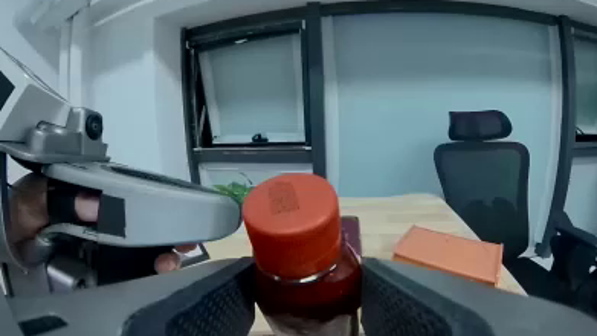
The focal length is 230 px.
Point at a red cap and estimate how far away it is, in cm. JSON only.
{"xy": [290, 211], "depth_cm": 8.5}
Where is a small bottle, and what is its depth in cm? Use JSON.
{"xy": [307, 277], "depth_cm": 8.6}
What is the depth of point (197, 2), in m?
1.100
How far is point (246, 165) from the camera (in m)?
1.527
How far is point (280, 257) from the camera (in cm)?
8.3
